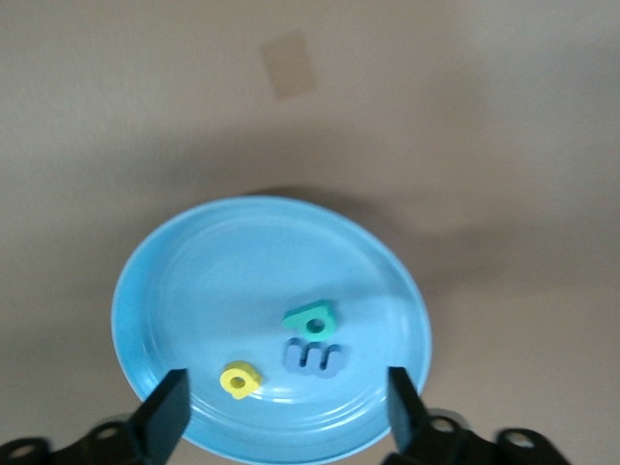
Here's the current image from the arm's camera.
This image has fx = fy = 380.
finger alignment to the blue plate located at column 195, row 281: Left 2.5 in, up 1.1 in.
TCP approach offset of the blue plate: 3.0 in.
